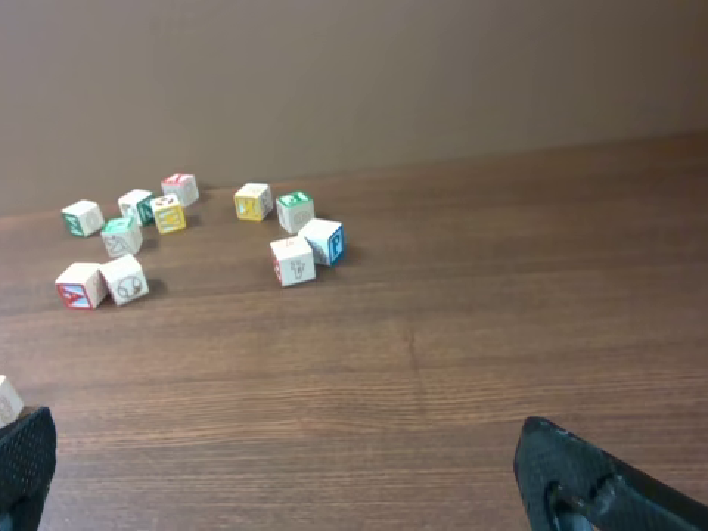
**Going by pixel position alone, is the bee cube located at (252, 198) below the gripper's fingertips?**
No.

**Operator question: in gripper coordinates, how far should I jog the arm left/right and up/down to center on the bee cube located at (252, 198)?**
It's 3.8 centimeters to the left and 7.7 centimeters down in the gripper's frame.

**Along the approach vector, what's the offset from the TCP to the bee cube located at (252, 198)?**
Still 42.2 centimeters.

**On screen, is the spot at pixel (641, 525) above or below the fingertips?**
The spot at pixel (641, 525) appears below the fingertips in the frame.

